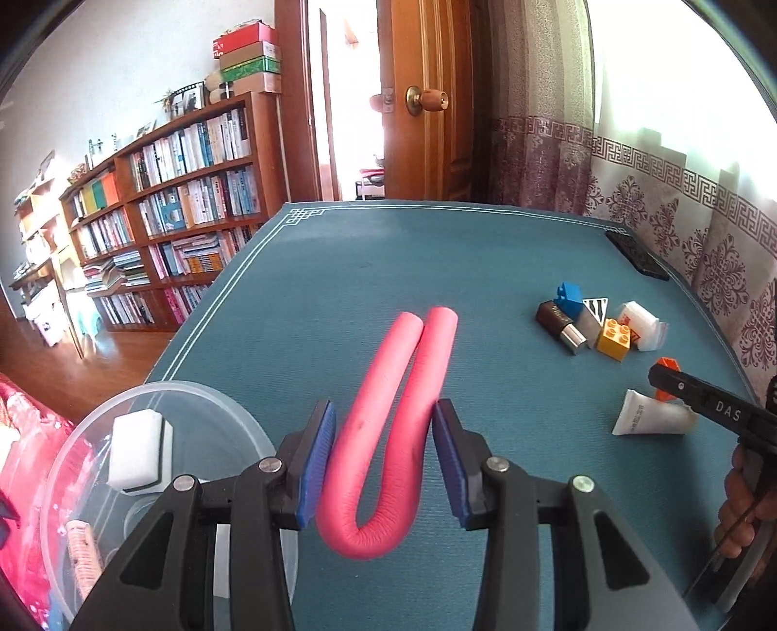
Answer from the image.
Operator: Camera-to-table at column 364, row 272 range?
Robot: Roughly 34.4 centimetres
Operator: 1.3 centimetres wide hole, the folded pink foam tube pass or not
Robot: No
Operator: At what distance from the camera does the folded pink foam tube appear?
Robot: Roughly 11.2 centimetres
